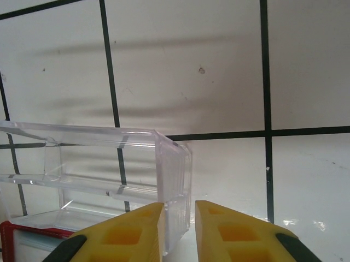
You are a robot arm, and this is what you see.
- Tell me the distance from the viewpoint to the tray at x=98, y=137. Measure in m.
- 0.157 m
- Camera-to-point at x=99, y=152 range? Measure in m.
- 0.159 m
- Could you check which is nearer to the camera, the point at x=217, y=32 or the point at x=118, y=126?
- the point at x=217, y=32
- Which is the more distant of the point at x=268, y=11 and the point at x=146, y=111?
- the point at x=146, y=111
- please estimate depth for the point at x=138, y=23
Measure in m.
- 0.138 m
